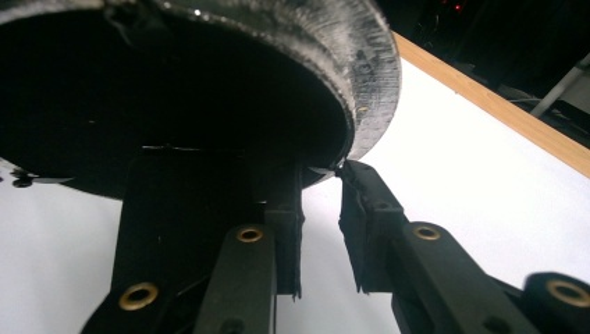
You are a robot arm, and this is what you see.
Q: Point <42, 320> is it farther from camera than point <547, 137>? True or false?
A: False
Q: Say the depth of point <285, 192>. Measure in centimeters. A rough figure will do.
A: About 8 cm
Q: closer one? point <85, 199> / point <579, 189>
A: Point <85, 199>
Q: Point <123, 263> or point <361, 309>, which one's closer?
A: Point <123, 263>
